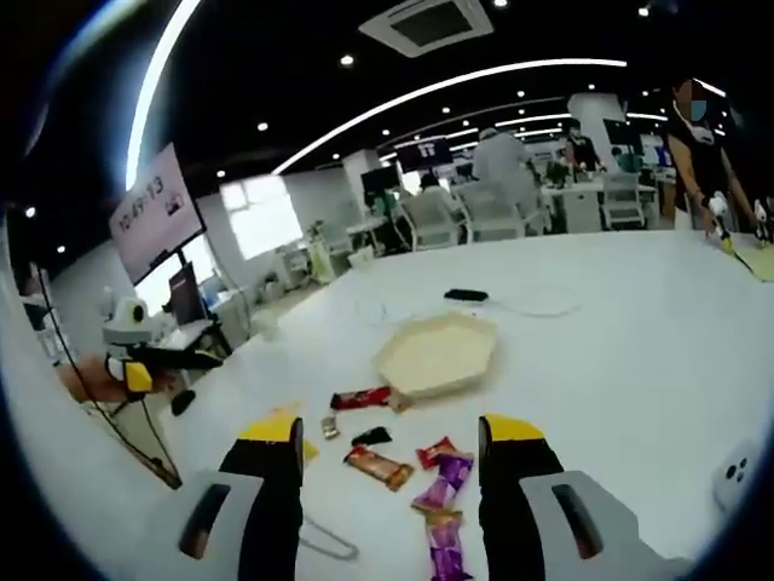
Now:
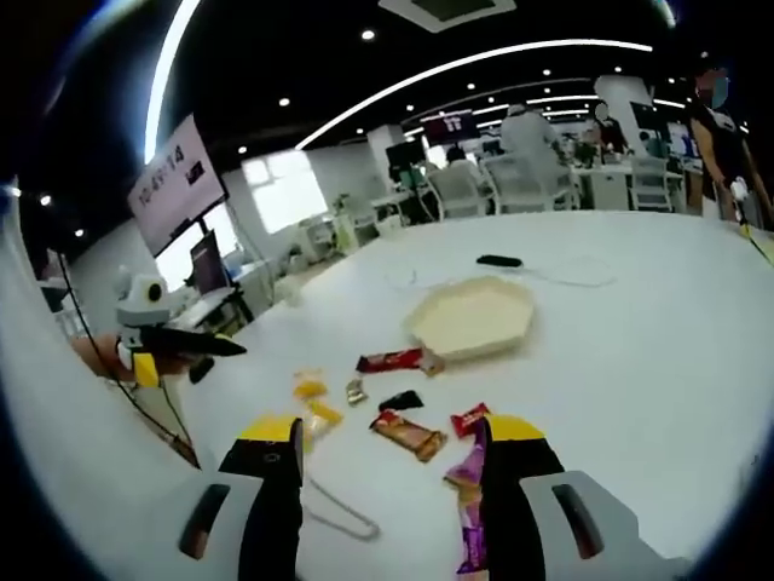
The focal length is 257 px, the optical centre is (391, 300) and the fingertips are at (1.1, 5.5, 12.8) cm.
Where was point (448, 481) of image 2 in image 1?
[415, 507]
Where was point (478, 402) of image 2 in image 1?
[442, 436]
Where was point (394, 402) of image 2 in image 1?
[365, 437]
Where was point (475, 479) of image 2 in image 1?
[441, 505]
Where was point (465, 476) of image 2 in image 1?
[430, 503]
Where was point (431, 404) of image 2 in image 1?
[398, 439]
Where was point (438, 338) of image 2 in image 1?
[404, 376]
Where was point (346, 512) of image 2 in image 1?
[327, 535]
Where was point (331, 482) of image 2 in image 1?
[312, 509]
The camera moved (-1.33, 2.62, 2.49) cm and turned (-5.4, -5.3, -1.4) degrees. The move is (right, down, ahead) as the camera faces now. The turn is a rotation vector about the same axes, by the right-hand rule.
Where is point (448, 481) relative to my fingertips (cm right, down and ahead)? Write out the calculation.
In image 1: (415, 507)
Lens distortion: too large to triangulate
Depth by eye ≈ 18.5 cm
Right of the camera ≈ 5.1 cm
Down from the camera ≈ 16.2 cm
From the fingertips = (right, down, depth) − fingertips = (5.1, 16.2, 18.5) − (1.1, 5.5, 12.8) = (4.0, 10.7, 5.7) cm
Between the fingers? no
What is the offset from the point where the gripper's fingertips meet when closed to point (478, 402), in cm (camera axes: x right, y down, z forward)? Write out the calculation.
In image 1: (442, 436)
Lens distortion: too large to triangulate
Depth by eye ≈ 26.1 cm
Right of the camera ≈ 9.8 cm
Down from the camera ≈ 11.5 cm
From the fingertips = (right, down, depth) − fingertips = (9.8, 11.5, 26.1) − (1.1, 5.5, 12.8) = (8.7, 6.0, 13.3) cm
Between the fingers? no
